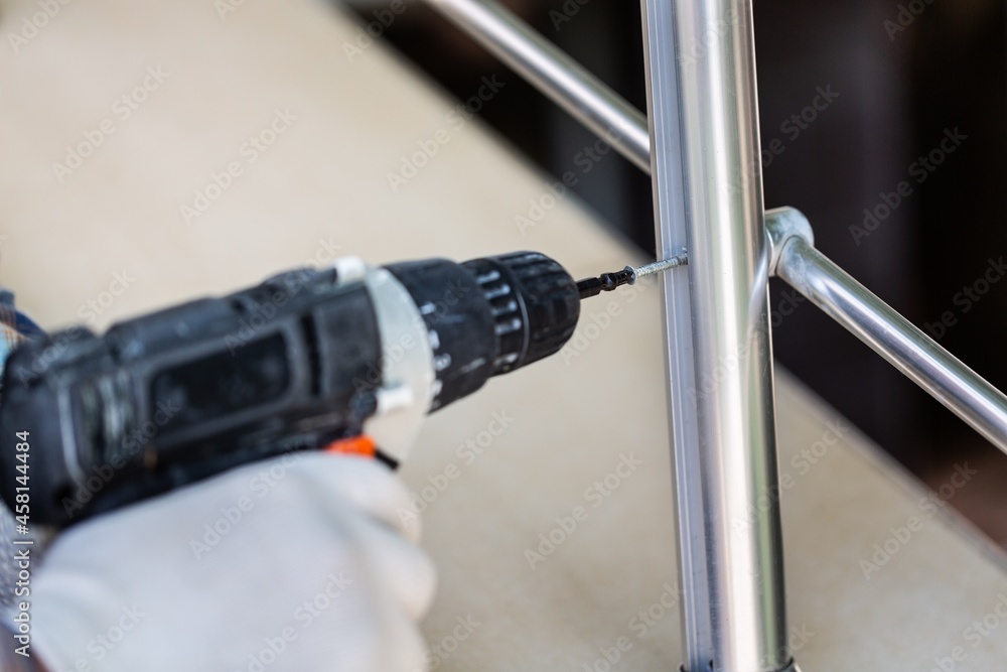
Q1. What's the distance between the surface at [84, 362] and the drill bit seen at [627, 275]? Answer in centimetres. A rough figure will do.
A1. about 22 cm

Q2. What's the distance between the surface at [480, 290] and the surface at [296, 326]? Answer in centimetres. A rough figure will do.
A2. about 7 cm

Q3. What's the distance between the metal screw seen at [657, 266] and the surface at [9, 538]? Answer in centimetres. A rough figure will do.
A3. about 25 cm

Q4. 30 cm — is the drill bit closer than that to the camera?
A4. no

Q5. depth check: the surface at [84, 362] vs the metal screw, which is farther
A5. the metal screw

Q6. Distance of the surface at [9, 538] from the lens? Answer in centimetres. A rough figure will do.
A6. about 48 cm

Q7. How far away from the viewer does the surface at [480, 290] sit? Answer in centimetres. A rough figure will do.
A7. about 49 cm

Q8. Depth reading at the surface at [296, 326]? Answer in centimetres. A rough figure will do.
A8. about 44 cm

